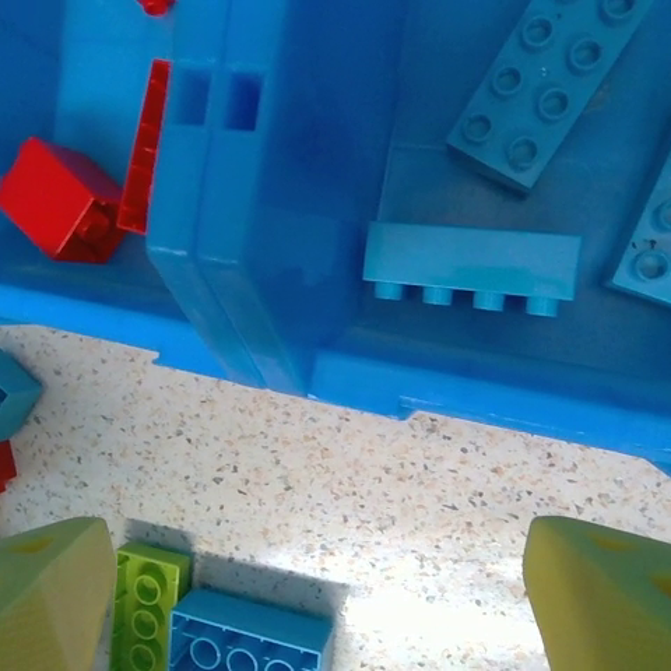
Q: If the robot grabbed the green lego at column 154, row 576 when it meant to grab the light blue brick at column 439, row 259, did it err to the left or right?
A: left
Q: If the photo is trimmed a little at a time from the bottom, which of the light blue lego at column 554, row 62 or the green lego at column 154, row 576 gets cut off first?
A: the green lego
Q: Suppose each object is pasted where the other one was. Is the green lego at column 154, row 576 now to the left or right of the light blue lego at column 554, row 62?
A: right
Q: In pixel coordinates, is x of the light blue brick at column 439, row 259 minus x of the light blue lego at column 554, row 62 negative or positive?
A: negative
